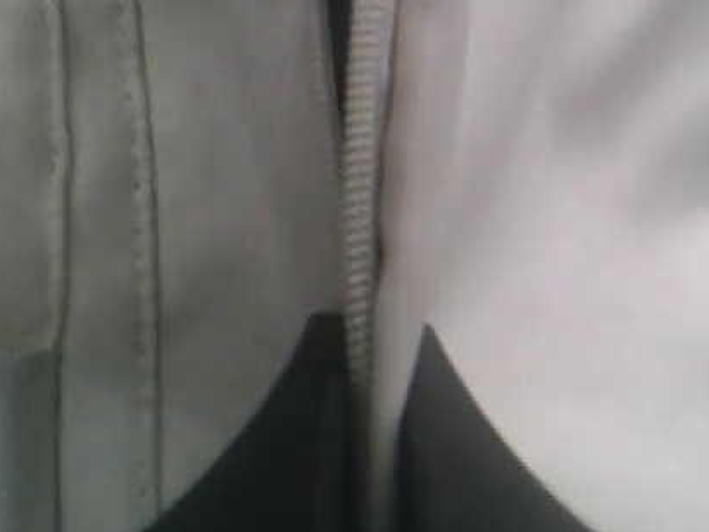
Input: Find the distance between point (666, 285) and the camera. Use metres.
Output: 0.256 m
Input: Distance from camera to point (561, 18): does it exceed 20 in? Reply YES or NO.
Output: NO
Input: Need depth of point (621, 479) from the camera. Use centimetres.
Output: 22.0 cm
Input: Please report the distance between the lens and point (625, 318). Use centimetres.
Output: 24.2 cm
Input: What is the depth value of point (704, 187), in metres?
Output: 0.274 m
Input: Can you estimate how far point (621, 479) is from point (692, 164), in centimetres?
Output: 10.8 cm
